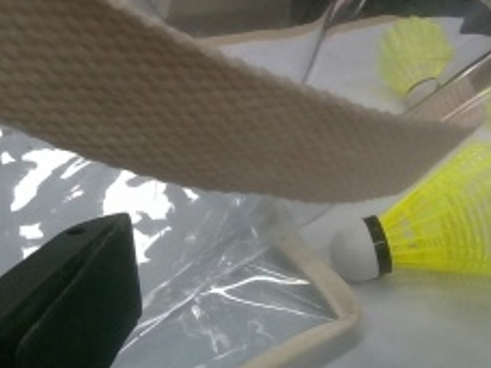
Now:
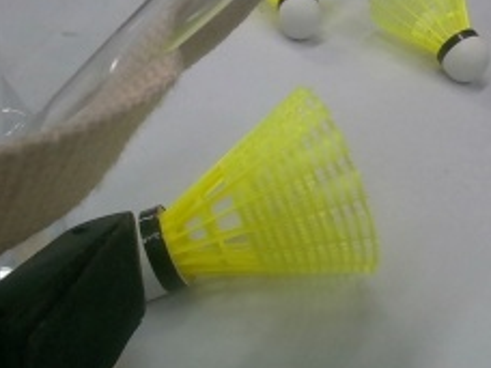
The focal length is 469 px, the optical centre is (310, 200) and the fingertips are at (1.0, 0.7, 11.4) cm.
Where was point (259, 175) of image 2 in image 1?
[455, 194]
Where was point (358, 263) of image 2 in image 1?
out of view
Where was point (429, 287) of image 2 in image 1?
out of view
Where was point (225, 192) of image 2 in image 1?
[428, 205]
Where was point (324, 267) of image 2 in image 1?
out of view
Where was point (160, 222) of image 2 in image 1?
[381, 223]
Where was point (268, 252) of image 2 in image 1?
[456, 248]
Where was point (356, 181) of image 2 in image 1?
out of view
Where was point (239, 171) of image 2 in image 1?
[438, 192]
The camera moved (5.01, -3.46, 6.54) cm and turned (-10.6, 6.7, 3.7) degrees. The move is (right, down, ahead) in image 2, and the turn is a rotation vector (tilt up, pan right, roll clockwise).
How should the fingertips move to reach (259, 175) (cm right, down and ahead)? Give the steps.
Match in image 1: (455, 194)
Lens distortion: small
With the camera's turn undone = (455, 194) rotated by (10.6, -6.7, -3.7) degrees = (396, 100)
Parallax in x = 396 - 259 = 137 px
Pixels from centre = 396 - 310 = 86 px
Depth = (focal length × move right - pixels from centre × move ahead) / parallax = (469 × 5.01 - 86 × 6.54) / 137 = (2349.69 - 562.44) / 137 = 1787.25 / 137 = 13.0 cm
Right of the camera = (x - centre x) × depth / focal length = (259 - 310) × 13.0 / 469 = -1.4 cm
Down from the camera = (y - centre y) × depth / focal length = (175 - 200) × 13.0 / 469 = -0.7 cm
From the fingertips = (right, down, depth) - fingertips = (-1.4, -0.7, 13.0) - (1.0, 0.7, 11.4) = (-2.4, -1.4, 1.6) cm
Between the fingers? no
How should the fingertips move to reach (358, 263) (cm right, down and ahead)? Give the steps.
Match in image 1: out of view, so can't triangulate
Estimated depth ≈ 14.1 cm
Right of the camera = (x - centre x) × depth / focal length = (358 - 310) × 14.1 / 469 = 1.4 cm
Down from the camera = (y - centre y) × depth / focal length = (263 - 200) × 14.1 / 469 = 1.9 cm
From the fingertips = (right, down, depth) - fingertips = (1.4, 1.9, 14.1) - (1.0, 0.7, 11.4) = (0.4, 1.2, 2.7) cm
Between the fingers? no
